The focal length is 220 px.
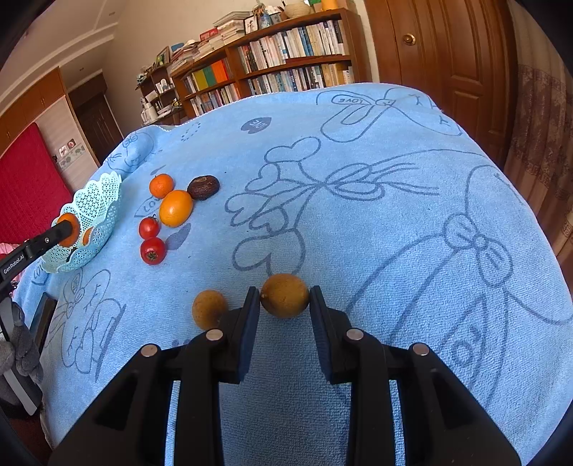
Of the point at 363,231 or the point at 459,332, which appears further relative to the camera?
the point at 363,231

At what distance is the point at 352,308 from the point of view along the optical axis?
0.126 m

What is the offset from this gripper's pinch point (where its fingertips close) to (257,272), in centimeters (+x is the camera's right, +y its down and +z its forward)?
(-2.1, -0.9, 3.4)

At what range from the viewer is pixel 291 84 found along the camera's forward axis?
1.106 m

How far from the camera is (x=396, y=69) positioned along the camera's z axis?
81.9cm

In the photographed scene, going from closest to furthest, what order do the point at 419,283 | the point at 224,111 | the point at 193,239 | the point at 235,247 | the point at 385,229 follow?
1. the point at 419,283
2. the point at 385,229
3. the point at 235,247
4. the point at 193,239
5. the point at 224,111

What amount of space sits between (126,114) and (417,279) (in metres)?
5.090

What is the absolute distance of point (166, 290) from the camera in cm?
17.1

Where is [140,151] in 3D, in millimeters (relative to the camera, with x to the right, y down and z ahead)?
(-355, -210, 431)

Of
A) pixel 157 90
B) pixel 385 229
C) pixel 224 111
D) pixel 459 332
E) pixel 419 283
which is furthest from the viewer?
pixel 157 90

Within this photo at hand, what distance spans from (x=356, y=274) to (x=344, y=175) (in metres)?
0.116

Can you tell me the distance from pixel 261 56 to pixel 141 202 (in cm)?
129.6

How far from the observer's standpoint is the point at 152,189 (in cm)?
28.0

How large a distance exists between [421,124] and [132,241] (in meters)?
0.444

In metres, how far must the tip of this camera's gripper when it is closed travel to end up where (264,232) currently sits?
0.075

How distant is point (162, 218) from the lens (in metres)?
0.219

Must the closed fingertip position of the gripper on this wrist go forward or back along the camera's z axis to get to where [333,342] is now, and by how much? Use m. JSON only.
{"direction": "back", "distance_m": 0.053}

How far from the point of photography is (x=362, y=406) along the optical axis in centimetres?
4.4

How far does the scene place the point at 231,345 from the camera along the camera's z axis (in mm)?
75

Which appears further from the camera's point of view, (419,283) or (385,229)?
(385,229)

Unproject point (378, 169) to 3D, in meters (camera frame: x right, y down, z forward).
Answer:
(0.098, -0.071, 0.210)

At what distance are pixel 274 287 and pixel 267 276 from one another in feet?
0.139

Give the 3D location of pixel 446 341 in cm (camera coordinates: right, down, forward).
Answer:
(9.4, 6.1, 9.1)

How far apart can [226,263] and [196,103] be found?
81.21 inches

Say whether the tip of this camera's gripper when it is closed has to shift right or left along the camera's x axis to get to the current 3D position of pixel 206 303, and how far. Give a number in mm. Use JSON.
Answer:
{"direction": "left", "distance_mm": 51}

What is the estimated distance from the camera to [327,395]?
0.309ft

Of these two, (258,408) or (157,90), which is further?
(157,90)
